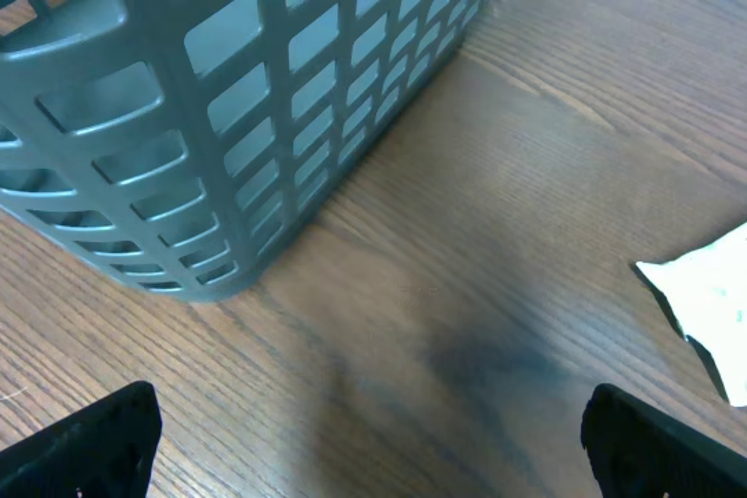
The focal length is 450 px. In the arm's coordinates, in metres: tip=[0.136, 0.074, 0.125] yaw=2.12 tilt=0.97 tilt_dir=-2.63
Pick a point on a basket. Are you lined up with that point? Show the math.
Basket: pixel (161, 123)
Where the gripper would land if it went straight down: (351, 461)
Error right in the image ≈ -0.052 m
Error up in the image ≈ 0.066 m
Image right, in the arm's axes = (cos(yaw), sin(yaw)) = (cos(2.12), sin(2.12)) = (-0.522, 0.853)
Image up, in the arm's axes = (-sin(yaw), cos(yaw)) = (-0.853, -0.522)
Move = error right × image right + error up × image up = -0.052 × (-0.522, 0.853) + 0.066 × (-0.853, -0.522) = (-0.029, -0.079) m
Target = tip + move = (0.136, 0.074) + (-0.029, -0.079) = (0.107, -0.005) m
Distance to move = √((-0.029)² + (-0.079)²) = 0.084 m
Lined up (within 0.02 m)? 0.084 ≥ 0.02, so no
